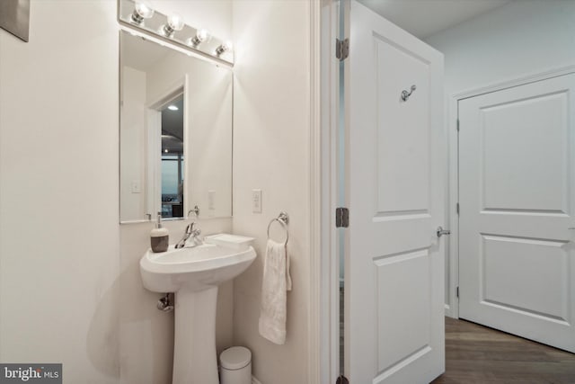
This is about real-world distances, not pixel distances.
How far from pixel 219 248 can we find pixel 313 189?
25.8 inches

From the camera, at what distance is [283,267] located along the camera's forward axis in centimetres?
132

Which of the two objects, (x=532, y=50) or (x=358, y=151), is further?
(x=532, y=50)

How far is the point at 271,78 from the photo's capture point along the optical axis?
1.48 meters

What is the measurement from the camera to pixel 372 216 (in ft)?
4.38

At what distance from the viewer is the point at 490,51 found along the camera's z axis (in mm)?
2297

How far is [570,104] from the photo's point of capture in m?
1.93

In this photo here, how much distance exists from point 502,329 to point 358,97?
235cm

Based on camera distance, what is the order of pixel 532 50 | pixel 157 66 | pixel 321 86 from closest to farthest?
pixel 321 86
pixel 157 66
pixel 532 50

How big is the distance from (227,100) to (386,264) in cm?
138

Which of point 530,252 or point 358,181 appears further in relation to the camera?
point 530,252

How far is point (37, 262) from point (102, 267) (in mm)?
243

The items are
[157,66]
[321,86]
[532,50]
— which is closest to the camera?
[321,86]

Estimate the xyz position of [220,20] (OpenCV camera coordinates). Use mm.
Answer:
(-432, -1108, 1753)

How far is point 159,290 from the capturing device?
1232mm

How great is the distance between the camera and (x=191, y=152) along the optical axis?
5.36 ft

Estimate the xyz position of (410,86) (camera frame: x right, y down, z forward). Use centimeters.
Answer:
(68, -58, 150)

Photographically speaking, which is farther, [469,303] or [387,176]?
[469,303]

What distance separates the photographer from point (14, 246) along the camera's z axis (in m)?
1.07

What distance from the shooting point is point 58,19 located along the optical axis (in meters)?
1.18

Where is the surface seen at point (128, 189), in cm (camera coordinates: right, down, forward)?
(-81, -1, 138)

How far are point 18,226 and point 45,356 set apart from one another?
56 cm

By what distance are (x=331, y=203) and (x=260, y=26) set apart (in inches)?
44.1
